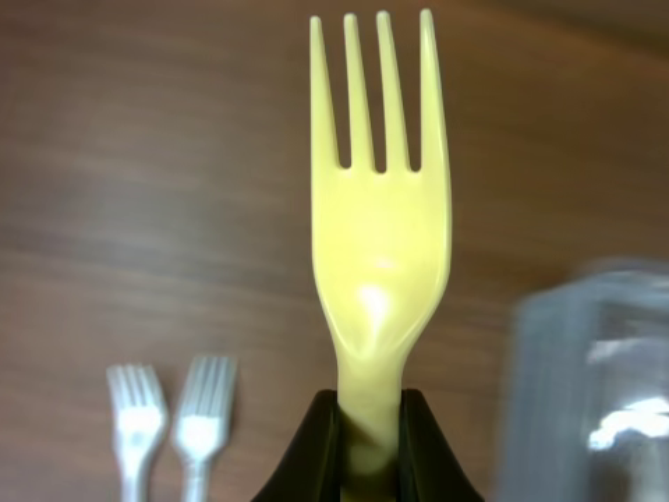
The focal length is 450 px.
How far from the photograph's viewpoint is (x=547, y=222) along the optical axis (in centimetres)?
30.3

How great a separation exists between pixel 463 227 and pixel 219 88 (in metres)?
0.20

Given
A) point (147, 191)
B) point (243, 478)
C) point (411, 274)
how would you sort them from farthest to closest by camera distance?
point (147, 191), point (243, 478), point (411, 274)

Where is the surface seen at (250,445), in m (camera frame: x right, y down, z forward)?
(-0.052, 0.121, 0.287)

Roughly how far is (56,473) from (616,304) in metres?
0.38

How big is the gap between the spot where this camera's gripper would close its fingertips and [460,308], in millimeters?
215

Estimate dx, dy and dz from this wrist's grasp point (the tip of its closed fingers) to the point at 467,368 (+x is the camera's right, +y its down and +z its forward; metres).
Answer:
(0.080, 0.043, 0.195)

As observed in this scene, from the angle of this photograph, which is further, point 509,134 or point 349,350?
point 509,134

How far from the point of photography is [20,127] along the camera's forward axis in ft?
1.05

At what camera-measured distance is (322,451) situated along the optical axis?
67 millimetres

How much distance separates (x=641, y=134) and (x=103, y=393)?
408 mm

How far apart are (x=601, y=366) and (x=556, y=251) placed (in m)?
0.08

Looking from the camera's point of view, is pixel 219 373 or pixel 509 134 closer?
pixel 219 373

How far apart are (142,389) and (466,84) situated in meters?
0.30

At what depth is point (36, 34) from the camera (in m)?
0.33

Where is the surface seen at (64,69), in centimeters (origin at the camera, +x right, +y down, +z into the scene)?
(-18.5, -12.5, 32.7)

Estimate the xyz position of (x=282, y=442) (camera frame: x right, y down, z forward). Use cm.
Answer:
(-3.2, 12.0, 28.7)

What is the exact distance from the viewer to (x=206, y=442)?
0.28 m

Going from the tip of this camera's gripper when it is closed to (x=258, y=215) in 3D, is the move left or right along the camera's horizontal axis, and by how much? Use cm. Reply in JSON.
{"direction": "left", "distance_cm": 5.8}

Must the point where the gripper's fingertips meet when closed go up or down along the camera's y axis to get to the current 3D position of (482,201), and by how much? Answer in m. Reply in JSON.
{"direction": "up", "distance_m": 0.068}

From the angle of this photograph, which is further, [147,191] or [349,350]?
[147,191]

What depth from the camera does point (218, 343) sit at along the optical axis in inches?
11.68

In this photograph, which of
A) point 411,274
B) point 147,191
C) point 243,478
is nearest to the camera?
point 411,274

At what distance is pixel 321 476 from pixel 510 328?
0.859 ft

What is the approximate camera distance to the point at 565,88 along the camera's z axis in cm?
31.7

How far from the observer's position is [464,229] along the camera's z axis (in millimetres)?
304

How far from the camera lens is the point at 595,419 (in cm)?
28.3
